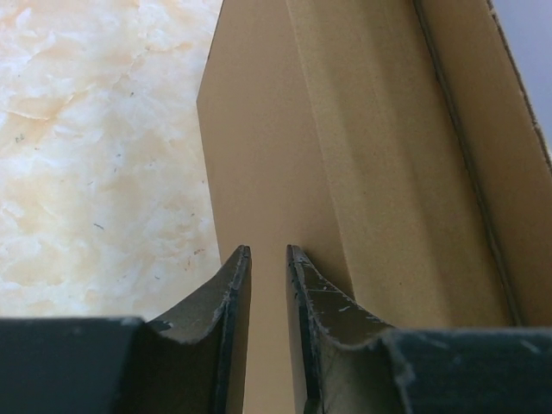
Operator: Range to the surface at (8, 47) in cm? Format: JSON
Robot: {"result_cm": 27.1}
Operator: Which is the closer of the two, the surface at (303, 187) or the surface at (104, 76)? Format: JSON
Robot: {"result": "surface at (303, 187)"}
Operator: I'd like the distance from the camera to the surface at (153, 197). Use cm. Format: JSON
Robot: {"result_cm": 27.9}
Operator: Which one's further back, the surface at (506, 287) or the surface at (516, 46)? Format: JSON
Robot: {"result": "surface at (516, 46)"}
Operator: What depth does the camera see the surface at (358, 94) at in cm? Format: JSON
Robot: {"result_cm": 14.2}
